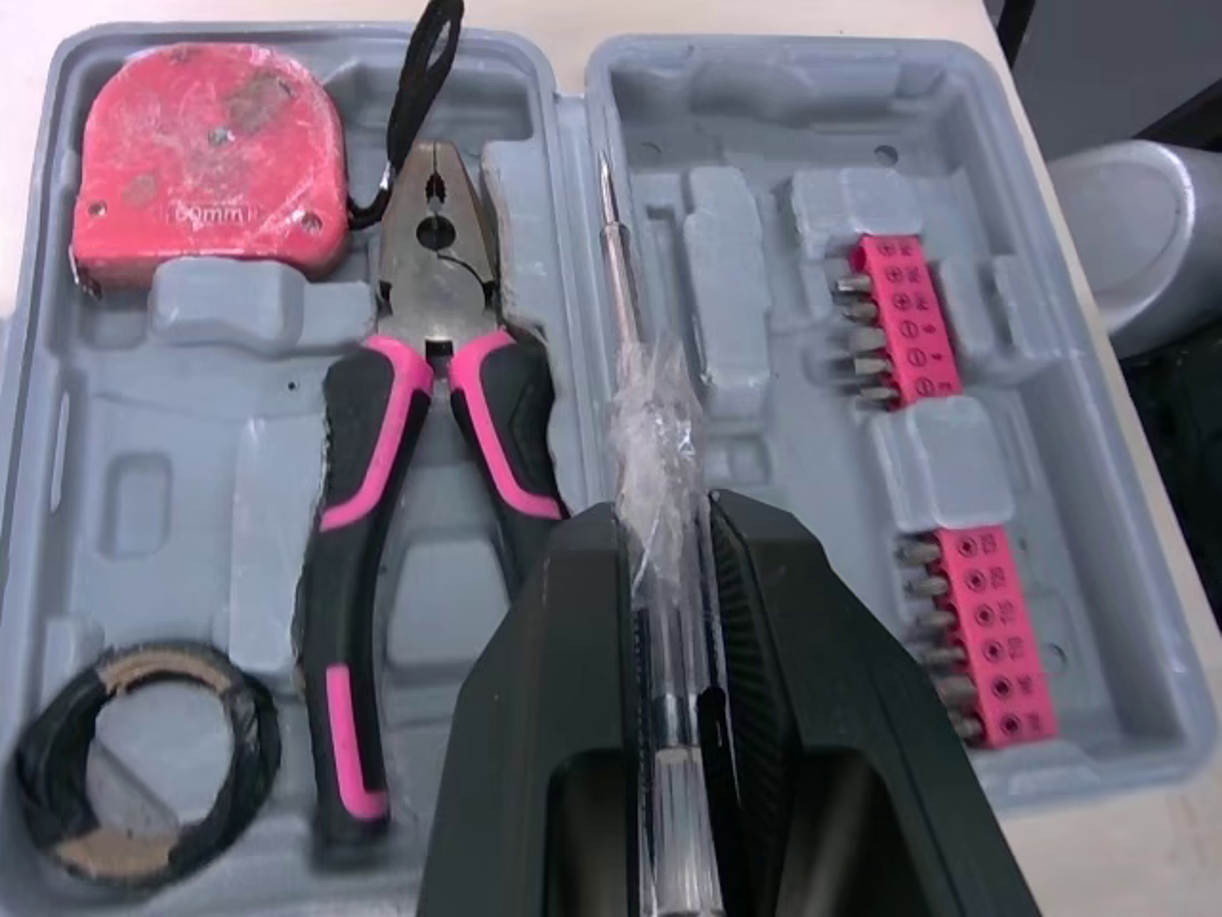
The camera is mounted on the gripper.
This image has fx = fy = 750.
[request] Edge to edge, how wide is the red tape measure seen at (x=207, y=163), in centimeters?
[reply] 5.8
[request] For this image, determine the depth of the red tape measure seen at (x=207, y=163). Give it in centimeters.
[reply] 17.4
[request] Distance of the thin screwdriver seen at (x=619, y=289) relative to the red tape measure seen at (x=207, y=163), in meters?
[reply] 0.112
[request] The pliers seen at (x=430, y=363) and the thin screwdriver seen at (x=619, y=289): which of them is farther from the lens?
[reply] pliers
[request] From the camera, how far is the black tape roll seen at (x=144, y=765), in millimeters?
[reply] 145
